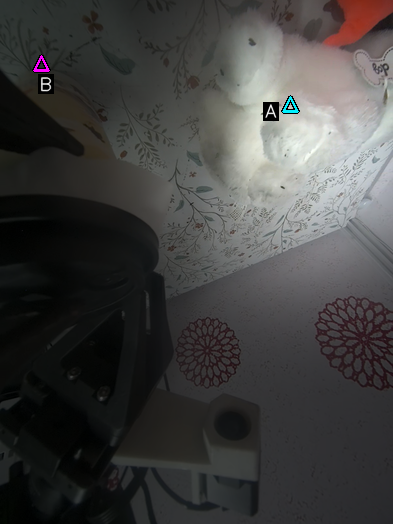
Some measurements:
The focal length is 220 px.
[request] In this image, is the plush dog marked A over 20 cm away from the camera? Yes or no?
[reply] no
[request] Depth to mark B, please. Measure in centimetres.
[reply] 15.1
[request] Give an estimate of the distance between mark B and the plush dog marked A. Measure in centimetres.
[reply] 17.9
